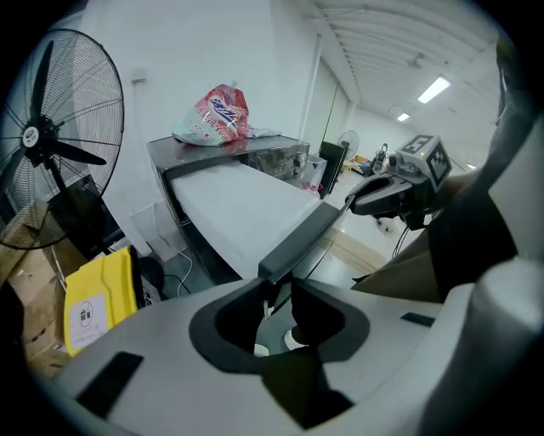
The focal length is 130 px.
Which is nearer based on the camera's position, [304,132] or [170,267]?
[170,267]

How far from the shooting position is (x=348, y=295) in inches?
2.68

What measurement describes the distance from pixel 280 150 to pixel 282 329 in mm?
949

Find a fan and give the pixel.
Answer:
(51,146)

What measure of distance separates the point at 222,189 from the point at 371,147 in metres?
5.350

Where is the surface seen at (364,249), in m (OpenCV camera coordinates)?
(1.245, 0.446, 1.534)

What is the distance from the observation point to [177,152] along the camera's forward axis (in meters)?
0.261

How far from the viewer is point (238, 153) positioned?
11.30 inches

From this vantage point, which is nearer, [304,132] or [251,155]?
[251,155]

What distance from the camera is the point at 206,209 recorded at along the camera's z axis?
16.6cm

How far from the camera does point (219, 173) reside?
251mm

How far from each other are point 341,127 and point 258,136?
4.779 metres

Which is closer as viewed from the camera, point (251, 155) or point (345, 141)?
point (251, 155)

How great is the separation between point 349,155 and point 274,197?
3.545 m

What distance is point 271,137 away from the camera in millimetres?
528

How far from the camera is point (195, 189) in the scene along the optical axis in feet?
0.660

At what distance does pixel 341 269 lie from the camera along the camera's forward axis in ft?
4.118

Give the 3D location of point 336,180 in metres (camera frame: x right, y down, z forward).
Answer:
(1.260, -0.752, 2.406)
